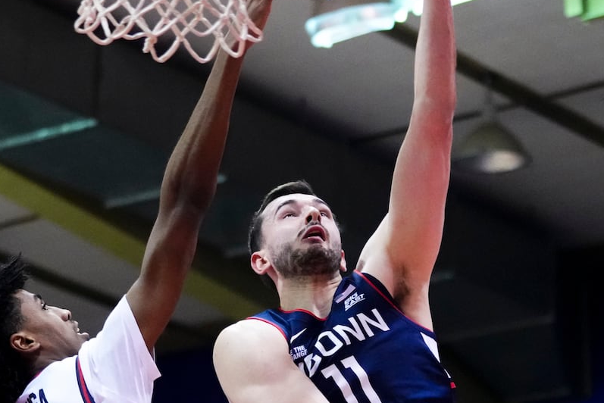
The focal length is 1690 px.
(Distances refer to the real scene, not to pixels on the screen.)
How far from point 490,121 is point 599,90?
3.65 ft

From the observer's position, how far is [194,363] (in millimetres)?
18230

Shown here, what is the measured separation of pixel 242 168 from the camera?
42.4 ft

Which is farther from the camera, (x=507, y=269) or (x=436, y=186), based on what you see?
(x=507, y=269)

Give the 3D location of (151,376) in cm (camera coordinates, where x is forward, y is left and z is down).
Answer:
(434, 38, 45)

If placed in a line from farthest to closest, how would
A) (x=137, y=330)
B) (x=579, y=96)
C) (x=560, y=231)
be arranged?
1. (x=560, y=231)
2. (x=579, y=96)
3. (x=137, y=330)

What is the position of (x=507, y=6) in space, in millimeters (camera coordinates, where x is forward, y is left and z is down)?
(12059, -1465, -1392)

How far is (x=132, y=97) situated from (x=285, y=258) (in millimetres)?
7329

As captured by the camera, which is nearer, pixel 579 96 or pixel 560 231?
pixel 579 96

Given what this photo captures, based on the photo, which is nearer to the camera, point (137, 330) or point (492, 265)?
point (137, 330)

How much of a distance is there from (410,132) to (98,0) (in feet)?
3.80

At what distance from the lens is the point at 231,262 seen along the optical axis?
1500cm

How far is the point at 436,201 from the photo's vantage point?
16.1ft

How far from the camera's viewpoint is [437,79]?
4934 mm

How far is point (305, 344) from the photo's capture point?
4.86 metres

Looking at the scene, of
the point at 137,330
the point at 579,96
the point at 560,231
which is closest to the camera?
the point at 137,330

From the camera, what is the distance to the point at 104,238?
46.9ft

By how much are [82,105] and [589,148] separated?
473 centimetres

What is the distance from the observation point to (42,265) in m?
17.1

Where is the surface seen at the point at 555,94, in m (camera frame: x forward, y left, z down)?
(13.51, -2.02, -0.86)

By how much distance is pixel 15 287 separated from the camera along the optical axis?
4691mm

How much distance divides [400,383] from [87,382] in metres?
0.93

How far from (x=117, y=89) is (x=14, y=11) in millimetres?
976
